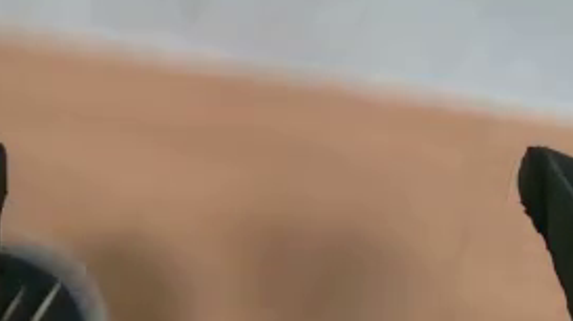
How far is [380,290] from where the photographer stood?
1.876 ft

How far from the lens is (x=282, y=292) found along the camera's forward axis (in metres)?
0.57

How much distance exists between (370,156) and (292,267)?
15.7cm

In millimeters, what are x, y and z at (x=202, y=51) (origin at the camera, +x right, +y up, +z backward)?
(-94, 120, -753)

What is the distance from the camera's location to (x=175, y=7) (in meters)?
0.72

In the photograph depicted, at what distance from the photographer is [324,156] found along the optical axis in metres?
0.69

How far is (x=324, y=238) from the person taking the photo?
616mm

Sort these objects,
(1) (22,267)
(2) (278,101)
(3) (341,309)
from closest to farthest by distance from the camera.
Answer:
(1) (22,267) → (3) (341,309) → (2) (278,101)

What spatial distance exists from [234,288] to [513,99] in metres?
0.33

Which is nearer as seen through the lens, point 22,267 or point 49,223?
point 22,267

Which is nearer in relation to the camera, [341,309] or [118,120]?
[341,309]

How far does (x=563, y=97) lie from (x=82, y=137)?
0.48 meters

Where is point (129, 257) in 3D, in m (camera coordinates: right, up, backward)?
(-0.143, -0.087, -0.606)

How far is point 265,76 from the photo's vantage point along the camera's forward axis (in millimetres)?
747

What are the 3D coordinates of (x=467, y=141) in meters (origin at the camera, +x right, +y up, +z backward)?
(0.173, 0.018, -0.691)

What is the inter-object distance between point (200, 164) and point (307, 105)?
13.5 cm

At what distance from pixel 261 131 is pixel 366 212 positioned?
0.504ft

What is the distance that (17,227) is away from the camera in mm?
640

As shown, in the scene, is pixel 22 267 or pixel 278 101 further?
pixel 278 101

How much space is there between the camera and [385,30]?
26.38 inches

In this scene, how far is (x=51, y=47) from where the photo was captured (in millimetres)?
814

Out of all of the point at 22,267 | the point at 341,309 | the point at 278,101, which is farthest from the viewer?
the point at 278,101

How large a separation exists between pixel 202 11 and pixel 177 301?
31.0 cm
